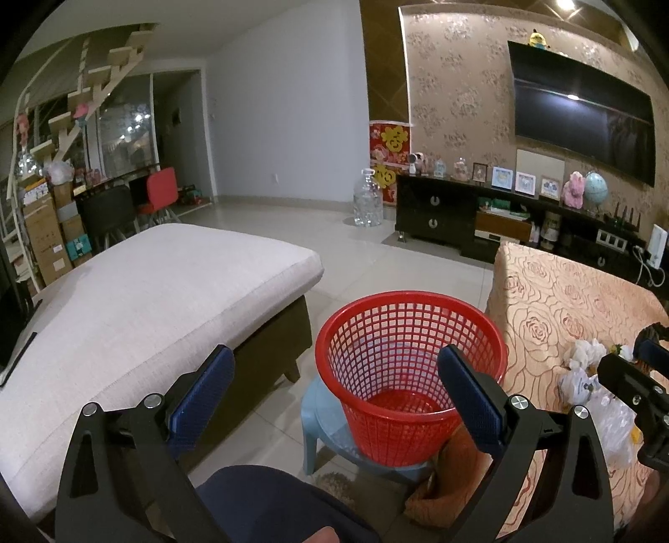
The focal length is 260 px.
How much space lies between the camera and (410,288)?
119.3 cm

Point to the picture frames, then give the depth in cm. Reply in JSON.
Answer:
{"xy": [525, 183], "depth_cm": 109.6}

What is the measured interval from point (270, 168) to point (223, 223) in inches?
31.62

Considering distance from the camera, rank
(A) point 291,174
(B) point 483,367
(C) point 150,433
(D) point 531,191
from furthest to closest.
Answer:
(A) point 291,174 > (D) point 531,191 > (B) point 483,367 > (C) point 150,433

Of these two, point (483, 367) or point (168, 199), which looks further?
point (168, 199)

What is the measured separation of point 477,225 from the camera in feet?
4.436

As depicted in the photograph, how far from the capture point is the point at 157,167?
7.887ft

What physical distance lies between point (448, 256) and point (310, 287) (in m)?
1.154

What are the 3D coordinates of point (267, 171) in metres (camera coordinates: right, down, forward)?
(-0.745, -1.182, 2.639)

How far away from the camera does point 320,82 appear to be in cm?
180.9

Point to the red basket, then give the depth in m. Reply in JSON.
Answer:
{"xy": [400, 376], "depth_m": 0.387}

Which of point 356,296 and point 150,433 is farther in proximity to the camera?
point 356,296

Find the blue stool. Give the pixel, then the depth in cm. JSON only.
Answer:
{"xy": [330, 421], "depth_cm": 36.2}

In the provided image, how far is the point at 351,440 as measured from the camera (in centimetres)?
32.9

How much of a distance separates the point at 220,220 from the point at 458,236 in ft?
7.317

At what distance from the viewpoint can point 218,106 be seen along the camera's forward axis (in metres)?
2.573

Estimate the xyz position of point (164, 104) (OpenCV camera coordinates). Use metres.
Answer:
(-3.047, -3.115, 3.085)

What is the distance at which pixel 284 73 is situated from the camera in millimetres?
1930

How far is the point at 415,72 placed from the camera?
54.67 inches

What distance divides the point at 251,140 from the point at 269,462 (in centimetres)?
297.3
